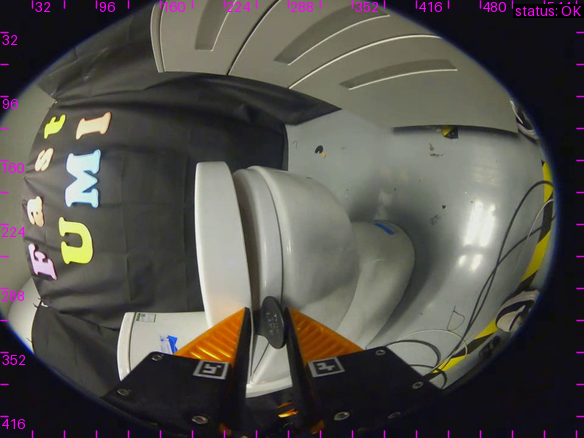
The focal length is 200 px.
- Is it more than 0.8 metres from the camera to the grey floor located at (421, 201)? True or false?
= false
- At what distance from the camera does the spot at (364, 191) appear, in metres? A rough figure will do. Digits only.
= 0.67
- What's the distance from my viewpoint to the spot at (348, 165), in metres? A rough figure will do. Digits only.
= 0.75
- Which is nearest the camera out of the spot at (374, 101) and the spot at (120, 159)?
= spot at (374, 101)
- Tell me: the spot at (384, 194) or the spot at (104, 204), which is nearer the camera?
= spot at (384, 194)
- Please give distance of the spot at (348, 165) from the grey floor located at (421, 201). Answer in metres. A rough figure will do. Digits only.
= 0.36
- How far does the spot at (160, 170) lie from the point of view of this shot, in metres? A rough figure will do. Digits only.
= 0.88
